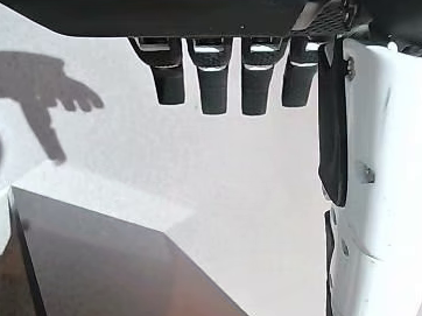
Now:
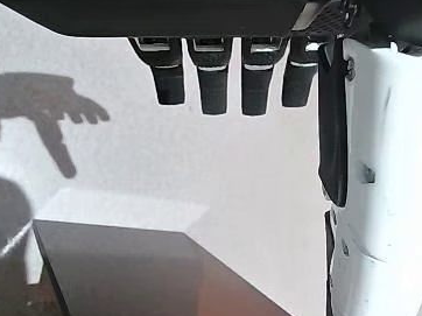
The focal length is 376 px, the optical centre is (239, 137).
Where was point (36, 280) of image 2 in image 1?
[0, 252]
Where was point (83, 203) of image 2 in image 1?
[66, 180]
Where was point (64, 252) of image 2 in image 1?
[39, 225]
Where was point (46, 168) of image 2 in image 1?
[36, 135]
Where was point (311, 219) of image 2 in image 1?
[293, 246]
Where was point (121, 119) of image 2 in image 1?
[124, 102]
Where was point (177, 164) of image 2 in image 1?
[171, 161]
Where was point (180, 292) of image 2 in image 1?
[156, 289]
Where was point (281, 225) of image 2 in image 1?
[262, 246]
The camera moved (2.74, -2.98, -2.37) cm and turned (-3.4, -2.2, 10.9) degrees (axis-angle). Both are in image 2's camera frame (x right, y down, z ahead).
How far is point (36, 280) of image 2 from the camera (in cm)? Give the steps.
Same point in image 1: (0, 252)
Lens distortion: small
Corrected for the turn = (0, 252) rotated by (3.4, 2.2, -10.9) degrees = (47, 266)
Disparity in y = 266 - 280 = -14 px
Pixels from centre = 266 - 137 = 129 px
Depth = (focal length * move down - pixels from centre * move ahead) / disparity = (376 * (-2.98) - 129 * (-2.37)) / (-14) = (-1120.48 - (-305.73)) / (-14) = -814.75 / (-14) = 58.2 cm
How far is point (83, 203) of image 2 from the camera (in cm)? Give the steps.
Same point in image 1: (66, 180)
Lens distortion: small
Corrected for the turn = (66, 180) rotated by (3.4, 2.2, -10.9) degrees = (93, 187)
Disparity in y = 187 - 203 = -16 px
Pixels from centre = 187 - 137 = 50 px
Depth = (focal length * move down - pixels from centre * move ahead) / disparity = (376 * (-2.98) - 50 * (-2.37)) / (-16) = (-1120.48 - (-118.5)) / (-16) = -1001.98 / (-16) = 62.6 cm
